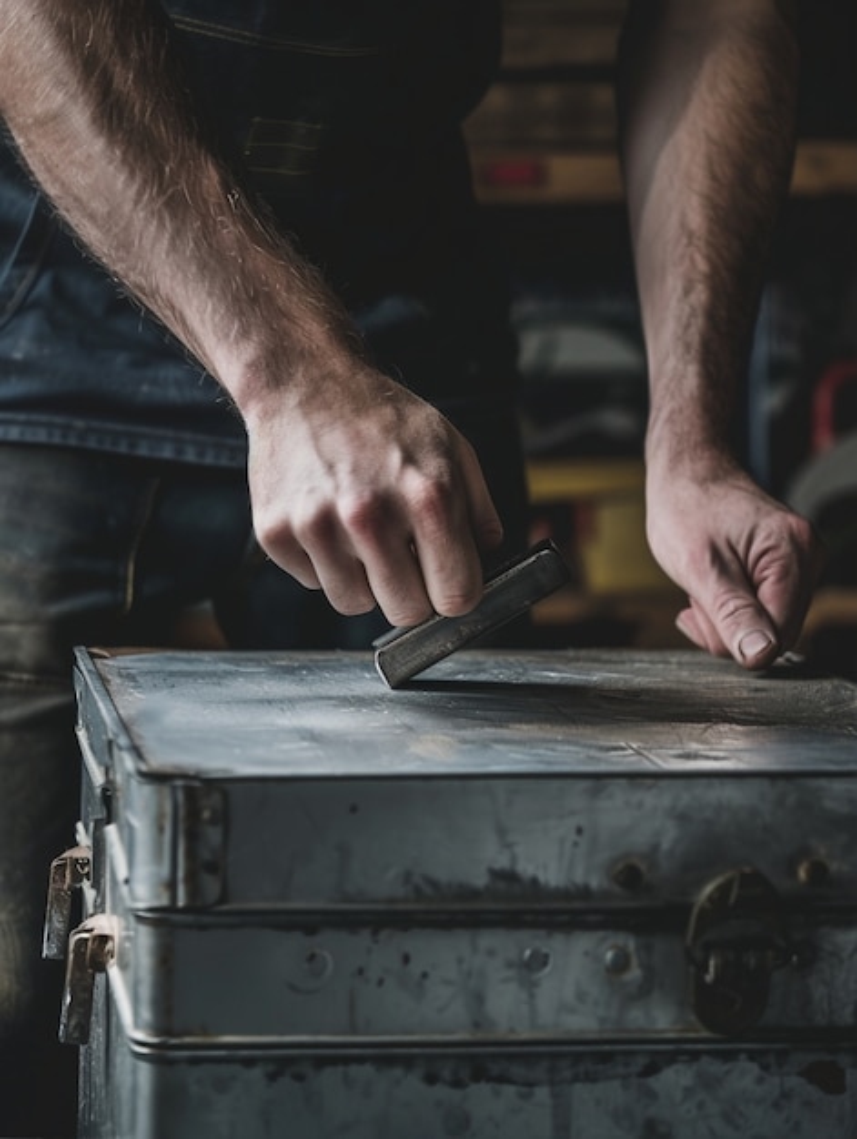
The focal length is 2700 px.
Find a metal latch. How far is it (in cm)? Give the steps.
Pixel: (736, 950)
Edges: (723, 1034), (748, 868)
Size in the image = sqrt((748 - 723)^2 + (1034 - 868)^2) = 168 px
Actual size: about 8.0 cm
Distance = focal length * actual size / size in the image = 2700 * 8.0 / 168 = 128.6 cm
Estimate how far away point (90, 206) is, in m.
1.509
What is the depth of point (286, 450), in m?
1.415
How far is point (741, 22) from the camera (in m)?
1.888
